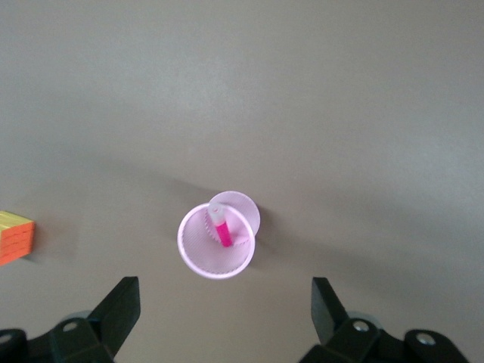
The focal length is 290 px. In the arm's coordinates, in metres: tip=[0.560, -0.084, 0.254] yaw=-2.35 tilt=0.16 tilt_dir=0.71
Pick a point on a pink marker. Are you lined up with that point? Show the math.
Pink marker: pixel (215, 208)
Going straight down, the gripper lands at: (265, 215)
Gap right in the image ≈ -0.043 m
Gap up in the image ≈ 0.026 m
Image right, in the arm's axes = (cos(yaw), sin(yaw)) = (cos(-2.35), sin(-2.35)) = (-0.703, -0.711)
Image up, in the arm's axes = (-sin(yaw), cos(yaw)) = (0.711, -0.703)
Move = gap right × image right + gap up × image up = -0.043 × (-0.703, -0.711) + 0.026 × (0.711, -0.703) = (0.049, 0.012) m
Goal = tip + move = (0.560, -0.084) + (0.049, 0.012) = (0.609, -0.072) m
Length of the move = √(0.049² + 0.012²) = 0.050 m
Lined up (within 0.02 m)? 0.050 ≥ 0.02, so no
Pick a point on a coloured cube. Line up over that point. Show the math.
Coloured cube: pixel (16, 227)
Going straight down, the gripper lands at: (265, 215)
Gap right in the image ≈ -0.381 m
Gap up in the image ≈ -0.017 m
Image right, in the arm's axes = (cos(yaw), sin(yaw)) = (cos(-2.35), sin(-2.35)) = (-0.703, -0.711)
Image up, in the arm's axes = (-sin(yaw), cos(yaw)) = (0.711, -0.703)
Move = gap right × image right + gap up × image up = -0.381 × (-0.703, -0.711) + (-0.017) × (0.711, -0.703) = (0.256, 0.283) m
Goal = tip + move = (0.560, -0.084) + (0.256, 0.283) = (0.816, 0.199) m
Length of the move = √(0.256² + 0.283²) = 0.382 m
Lined up before the move (within 0.02 m)? 0.382 ≥ 0.02, so no
